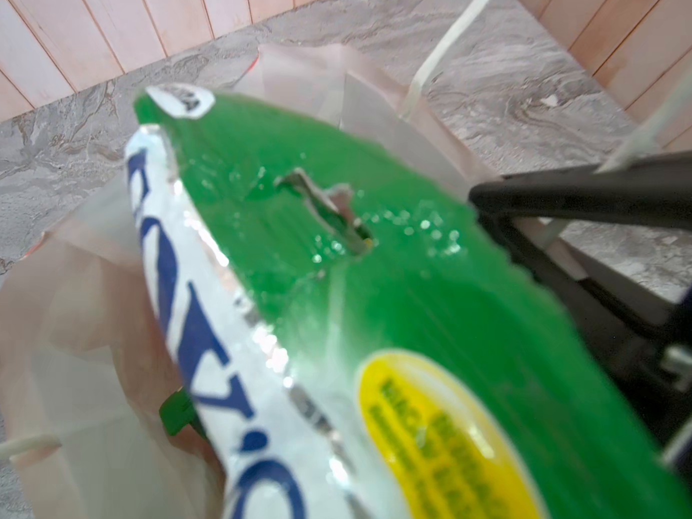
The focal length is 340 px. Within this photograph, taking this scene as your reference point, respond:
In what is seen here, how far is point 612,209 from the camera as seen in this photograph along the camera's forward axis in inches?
3.63

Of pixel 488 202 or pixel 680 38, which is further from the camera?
pixel 680 38

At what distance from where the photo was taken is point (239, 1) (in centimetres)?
48.4

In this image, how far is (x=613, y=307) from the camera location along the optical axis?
116 millimetres

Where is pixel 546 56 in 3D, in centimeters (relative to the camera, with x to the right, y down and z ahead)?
(26.9, -26.3, 53.0)

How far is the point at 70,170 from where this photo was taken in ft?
1.32

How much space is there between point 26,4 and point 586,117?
2.330ft

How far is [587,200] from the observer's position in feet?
0.32

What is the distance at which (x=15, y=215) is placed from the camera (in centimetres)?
37.5

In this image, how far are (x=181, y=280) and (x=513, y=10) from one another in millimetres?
666

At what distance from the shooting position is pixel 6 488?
0.917 ft

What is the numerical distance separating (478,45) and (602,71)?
0.643ft

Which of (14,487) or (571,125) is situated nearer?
(14,487)

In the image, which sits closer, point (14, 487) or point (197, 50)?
point (14, 487)

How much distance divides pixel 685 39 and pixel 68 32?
30.52 inches

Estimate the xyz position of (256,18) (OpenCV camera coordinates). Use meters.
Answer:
(-0.143, -0.352, 0.515)

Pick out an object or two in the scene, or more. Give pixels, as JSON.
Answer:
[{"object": "green snack", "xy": [362, 278]}]

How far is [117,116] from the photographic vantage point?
1.441 feet
